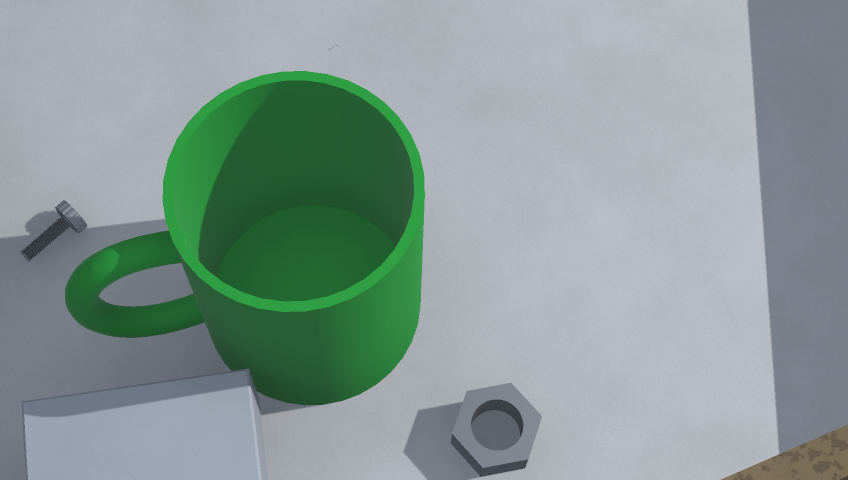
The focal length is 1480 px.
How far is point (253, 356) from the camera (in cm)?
44.8
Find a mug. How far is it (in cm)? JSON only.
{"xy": [283, 231], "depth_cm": 50.8}
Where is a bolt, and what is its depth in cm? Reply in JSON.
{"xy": [56, 229], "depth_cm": 50.2}
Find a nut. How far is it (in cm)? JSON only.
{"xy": [499, 402], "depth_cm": 48.1}
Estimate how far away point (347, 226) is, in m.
0.509
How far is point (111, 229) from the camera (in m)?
0.511
